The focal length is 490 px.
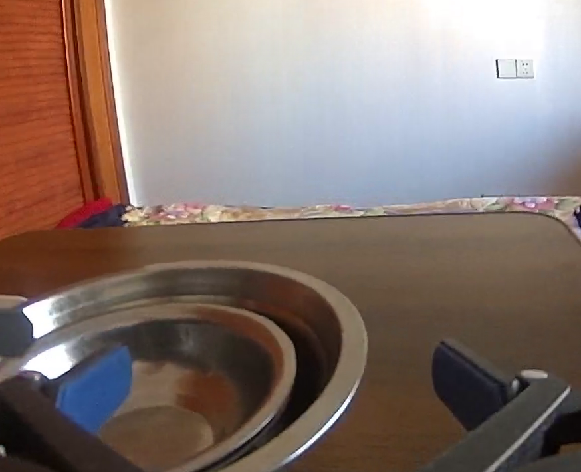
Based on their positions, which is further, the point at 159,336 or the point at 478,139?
the point at 478,139

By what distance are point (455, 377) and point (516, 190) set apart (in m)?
2.163

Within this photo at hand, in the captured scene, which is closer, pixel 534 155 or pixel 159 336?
pixel 159 336

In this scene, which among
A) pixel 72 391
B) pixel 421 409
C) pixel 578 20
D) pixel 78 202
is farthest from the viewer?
pixel 578 20

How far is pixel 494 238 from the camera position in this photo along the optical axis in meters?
0.403

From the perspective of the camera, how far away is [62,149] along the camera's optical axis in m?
1.341

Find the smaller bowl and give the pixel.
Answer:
[216, 374]

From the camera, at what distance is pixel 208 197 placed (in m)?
2.443

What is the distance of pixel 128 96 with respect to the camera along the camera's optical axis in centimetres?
239.7

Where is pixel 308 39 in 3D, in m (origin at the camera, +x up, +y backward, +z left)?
(0.878, -2.086, -0.083)

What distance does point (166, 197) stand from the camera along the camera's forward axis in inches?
98.84

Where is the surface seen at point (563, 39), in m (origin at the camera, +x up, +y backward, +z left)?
(0.848, -1.777, -1.185)

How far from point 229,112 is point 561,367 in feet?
7.245

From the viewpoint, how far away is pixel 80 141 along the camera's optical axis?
4.626ft

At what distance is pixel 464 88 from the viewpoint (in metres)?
1.970

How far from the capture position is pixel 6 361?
19.0 cm

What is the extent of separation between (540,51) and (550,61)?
0.062 metres

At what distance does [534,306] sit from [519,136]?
6.370 ft
